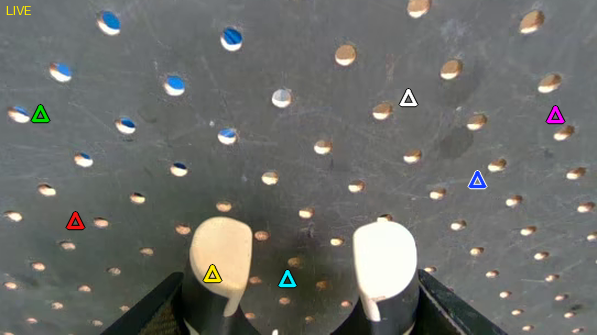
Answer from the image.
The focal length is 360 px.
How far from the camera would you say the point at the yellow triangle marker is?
7.5 centimetres
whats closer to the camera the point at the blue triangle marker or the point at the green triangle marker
the point at the green triangle marker
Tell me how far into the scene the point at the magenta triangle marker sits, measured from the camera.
9.4 centimetres
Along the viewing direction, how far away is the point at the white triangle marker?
8.9 centimetres
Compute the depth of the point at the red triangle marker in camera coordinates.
11.2 centimetres
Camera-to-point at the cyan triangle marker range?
13.7 centimetres
